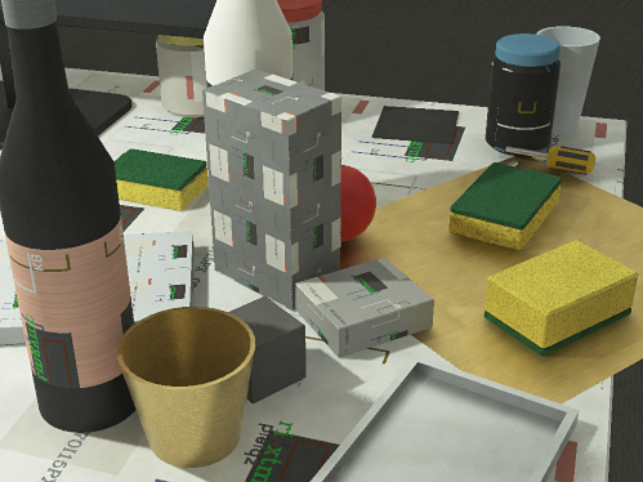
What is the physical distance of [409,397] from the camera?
70.3 centimetres

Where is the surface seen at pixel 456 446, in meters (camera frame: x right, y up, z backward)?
(0.090, -0.138, -0.660)

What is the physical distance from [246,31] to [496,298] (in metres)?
0.295

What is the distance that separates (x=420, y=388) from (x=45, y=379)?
0.267 meters

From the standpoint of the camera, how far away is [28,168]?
576 mm

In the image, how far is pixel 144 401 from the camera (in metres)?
0.611

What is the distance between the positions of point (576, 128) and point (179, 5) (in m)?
0.457

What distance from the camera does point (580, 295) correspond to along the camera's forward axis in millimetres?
750

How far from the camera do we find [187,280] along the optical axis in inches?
31.79

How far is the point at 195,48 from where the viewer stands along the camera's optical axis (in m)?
1.101

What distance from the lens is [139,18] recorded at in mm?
1027

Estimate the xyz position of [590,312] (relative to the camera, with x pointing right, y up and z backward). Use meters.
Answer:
(0.206, -0.055, -0.761)

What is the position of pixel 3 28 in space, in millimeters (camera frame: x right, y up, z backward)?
(-367, 245, -1100)

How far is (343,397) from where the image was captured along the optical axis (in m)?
0.707

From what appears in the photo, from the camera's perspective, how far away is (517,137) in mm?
1033

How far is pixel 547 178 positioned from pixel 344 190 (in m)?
0.213
